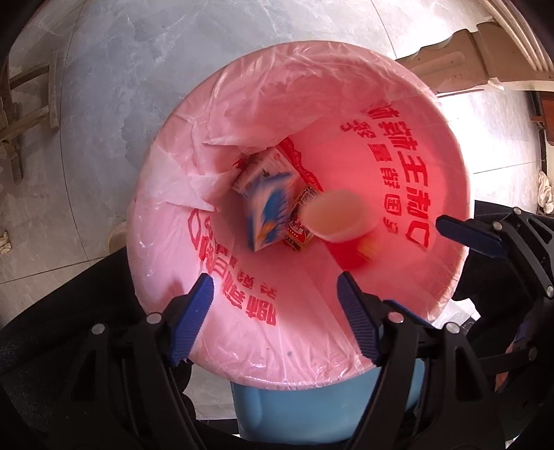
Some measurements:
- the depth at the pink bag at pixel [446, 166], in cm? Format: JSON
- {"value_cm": 13.0}
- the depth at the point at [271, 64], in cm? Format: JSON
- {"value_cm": 8.1}
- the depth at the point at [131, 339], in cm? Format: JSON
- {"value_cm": 6.1}
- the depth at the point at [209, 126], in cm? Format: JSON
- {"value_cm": 9.9}
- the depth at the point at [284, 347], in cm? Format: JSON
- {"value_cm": 17.8}
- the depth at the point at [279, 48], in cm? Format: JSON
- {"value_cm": 7.9}
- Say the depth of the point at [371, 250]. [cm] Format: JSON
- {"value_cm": 25.3}
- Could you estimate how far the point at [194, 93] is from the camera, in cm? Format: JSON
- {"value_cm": 7.9}
